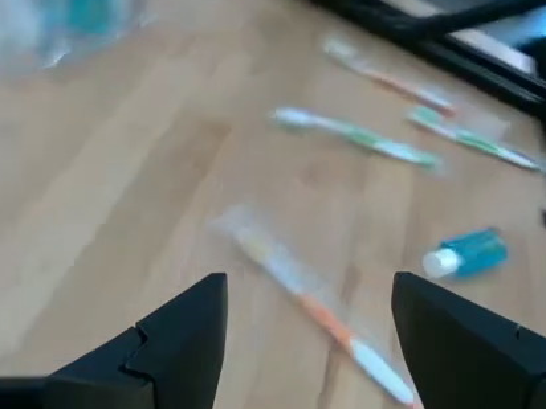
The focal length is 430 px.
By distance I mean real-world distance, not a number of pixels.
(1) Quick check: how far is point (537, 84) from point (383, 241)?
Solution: 0.409m.
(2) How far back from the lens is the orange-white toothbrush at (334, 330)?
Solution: 0.322m.
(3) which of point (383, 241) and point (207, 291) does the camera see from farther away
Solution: Point (383, 241).
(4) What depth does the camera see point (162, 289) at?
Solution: 0.295m.
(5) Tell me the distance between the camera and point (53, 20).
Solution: 0.361m.
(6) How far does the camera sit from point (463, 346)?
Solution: 0.074m.
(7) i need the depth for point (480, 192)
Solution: 0.479m.
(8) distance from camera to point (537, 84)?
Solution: 0.611m.
